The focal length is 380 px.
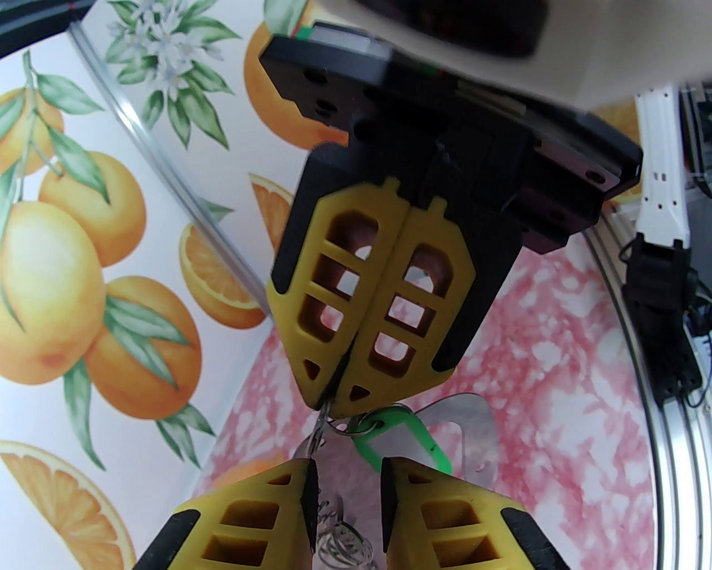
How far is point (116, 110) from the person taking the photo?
2.054 ft

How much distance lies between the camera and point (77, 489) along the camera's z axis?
403 mm

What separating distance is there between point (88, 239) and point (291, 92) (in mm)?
646

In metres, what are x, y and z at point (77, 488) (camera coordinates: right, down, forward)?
(-0.438, 0.326, 0.404)

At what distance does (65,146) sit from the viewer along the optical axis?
1.707 ft

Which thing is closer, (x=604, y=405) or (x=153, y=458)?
(x=604, y=405)

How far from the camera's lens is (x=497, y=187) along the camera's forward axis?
73 mm

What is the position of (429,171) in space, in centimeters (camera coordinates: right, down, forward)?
(1.7, -2.4, 7.5)

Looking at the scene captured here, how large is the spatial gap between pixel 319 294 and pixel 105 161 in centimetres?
74.7

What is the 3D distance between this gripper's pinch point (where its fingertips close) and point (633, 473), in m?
0.363

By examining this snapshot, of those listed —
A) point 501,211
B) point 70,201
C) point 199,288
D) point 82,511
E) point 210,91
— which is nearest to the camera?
point 501,211

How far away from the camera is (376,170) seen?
0.079m

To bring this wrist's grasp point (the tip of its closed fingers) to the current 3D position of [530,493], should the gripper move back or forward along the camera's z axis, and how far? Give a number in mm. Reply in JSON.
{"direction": "forward", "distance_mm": 218}

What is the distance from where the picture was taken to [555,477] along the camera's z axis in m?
0.306

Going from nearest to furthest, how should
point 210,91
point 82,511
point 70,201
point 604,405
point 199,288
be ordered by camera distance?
point 604,405, point 82,511, point 70,201, point 210,91, point 199,288

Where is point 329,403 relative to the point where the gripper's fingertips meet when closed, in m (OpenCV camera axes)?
(0.000, -0.013, 0.009)

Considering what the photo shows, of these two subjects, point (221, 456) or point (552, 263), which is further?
point (221, 456)

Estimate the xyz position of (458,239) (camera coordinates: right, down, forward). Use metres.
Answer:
(0.023, -0.010, 0.077)

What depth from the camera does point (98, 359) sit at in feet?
1.711

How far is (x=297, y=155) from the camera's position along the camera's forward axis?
66.3 cm

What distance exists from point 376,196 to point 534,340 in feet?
1.526

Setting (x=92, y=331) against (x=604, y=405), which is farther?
(x=92, y=331)

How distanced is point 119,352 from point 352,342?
2.063 ft

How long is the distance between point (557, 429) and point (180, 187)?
2.657ft

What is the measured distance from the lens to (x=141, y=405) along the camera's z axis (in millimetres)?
569

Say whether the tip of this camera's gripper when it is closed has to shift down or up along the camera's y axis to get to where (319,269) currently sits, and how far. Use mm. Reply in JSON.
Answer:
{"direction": "up", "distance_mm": 50}

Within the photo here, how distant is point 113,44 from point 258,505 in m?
0.892
